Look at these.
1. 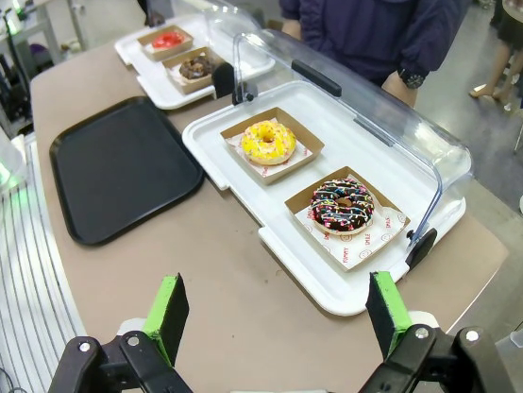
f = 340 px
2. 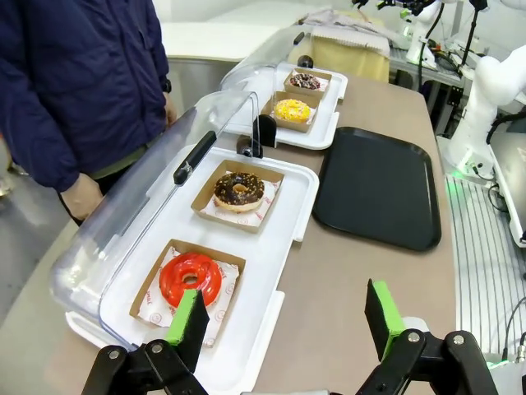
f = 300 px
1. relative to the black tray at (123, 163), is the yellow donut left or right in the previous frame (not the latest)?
right
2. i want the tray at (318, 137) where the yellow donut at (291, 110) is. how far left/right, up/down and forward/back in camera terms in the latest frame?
left by 62 mm, then up by 76 mm, then forward by 29 mm
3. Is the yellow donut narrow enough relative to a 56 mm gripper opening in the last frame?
no
